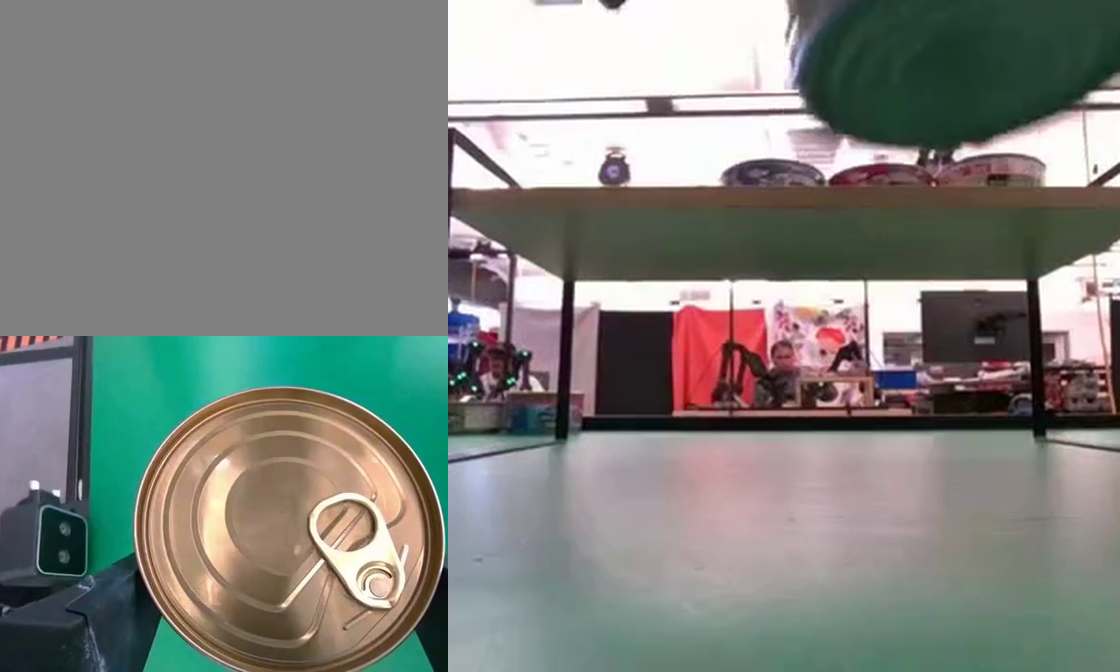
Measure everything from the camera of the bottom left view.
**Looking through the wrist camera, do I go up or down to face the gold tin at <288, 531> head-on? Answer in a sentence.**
In the camera picture, the vertical way to aim at the gold tin at <288, 531> is up.

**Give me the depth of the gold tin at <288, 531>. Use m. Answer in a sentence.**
Measured from the camera, the gold tin at <288, 531> is 0.083 m away.

